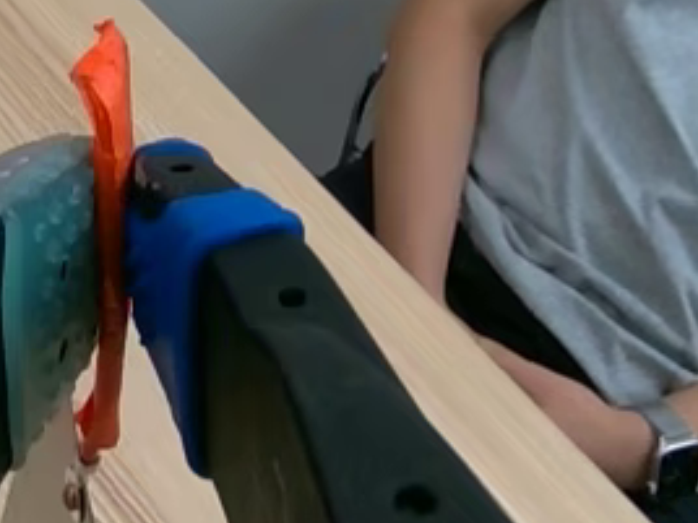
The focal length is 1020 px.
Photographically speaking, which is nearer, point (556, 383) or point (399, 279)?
point (399, 279)

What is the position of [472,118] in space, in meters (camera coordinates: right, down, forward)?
(0.095, -0.113, 0.814)

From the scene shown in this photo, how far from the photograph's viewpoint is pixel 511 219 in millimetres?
778

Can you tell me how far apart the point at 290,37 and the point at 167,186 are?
0.988 metres

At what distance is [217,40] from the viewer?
1.066m

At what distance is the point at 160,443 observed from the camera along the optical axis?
1.422ft

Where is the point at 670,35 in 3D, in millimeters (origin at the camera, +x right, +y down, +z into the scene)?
(226, -162, 743)

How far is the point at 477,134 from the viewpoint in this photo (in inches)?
32.26

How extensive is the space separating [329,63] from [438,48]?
31.4 cm

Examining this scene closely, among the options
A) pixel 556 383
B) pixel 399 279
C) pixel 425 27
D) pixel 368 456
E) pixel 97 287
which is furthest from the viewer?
pixel 425 27

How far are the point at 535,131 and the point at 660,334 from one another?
0.555ft

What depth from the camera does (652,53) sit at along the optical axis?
0.742 m

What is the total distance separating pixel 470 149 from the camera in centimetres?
81.5

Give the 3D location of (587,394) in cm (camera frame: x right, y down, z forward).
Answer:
(15.7, 8.7, 72.1)

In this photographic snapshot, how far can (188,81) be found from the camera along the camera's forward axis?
57.4 cm

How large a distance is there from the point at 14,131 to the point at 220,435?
17.11 inches

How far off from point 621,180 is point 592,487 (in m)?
0.281

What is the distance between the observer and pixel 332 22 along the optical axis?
1.059m

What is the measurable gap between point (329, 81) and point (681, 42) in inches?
18.12

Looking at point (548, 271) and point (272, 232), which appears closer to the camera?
point (272, 232)

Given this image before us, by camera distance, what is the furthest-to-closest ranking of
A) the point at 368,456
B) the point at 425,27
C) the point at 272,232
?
the point at 425,27, the point at 272,232, the point at 368,456

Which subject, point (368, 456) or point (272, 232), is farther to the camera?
point (272, 232)

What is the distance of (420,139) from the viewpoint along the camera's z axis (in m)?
0.783
